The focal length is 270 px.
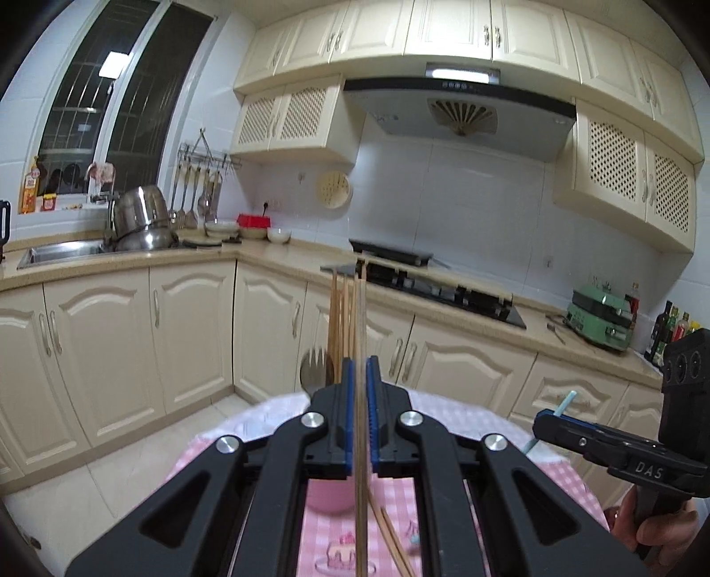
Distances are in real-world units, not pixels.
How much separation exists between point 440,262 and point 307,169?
0.98m

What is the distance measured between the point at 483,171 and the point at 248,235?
4.473ft

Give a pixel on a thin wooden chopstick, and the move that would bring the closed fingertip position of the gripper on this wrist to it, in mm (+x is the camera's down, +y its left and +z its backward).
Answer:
(362, 337), offset (-15, -2, 0)

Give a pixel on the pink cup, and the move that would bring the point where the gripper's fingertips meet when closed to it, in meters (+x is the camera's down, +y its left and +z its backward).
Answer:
(329, 497), offset (0.156, 0.027, -0.078)

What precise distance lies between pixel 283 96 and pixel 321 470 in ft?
5.52

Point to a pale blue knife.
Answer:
(566,402)

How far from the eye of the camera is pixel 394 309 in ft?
2.77

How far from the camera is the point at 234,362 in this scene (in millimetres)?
1259

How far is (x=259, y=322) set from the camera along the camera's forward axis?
1.11 m

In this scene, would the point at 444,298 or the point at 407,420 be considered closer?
the point at 407,420

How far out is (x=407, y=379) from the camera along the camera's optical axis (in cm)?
85.8

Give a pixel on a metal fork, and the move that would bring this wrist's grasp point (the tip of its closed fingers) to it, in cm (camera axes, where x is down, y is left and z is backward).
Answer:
(316, 371), offset (3.3, 3.8, -11.4)

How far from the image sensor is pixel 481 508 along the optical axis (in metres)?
0.05

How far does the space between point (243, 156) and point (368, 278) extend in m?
1.22

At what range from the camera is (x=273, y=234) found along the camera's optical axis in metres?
1.59

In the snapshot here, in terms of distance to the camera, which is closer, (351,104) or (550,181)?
(550,181)

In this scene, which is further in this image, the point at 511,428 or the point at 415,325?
the point at 415,325

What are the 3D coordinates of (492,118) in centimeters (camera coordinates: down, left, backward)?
(-73.5, -55.3, -84.5)

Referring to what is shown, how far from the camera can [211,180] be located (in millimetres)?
1387

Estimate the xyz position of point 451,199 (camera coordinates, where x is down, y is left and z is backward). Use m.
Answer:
(-0.480, -0.460, -1.231)

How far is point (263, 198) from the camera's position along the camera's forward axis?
1723 mm
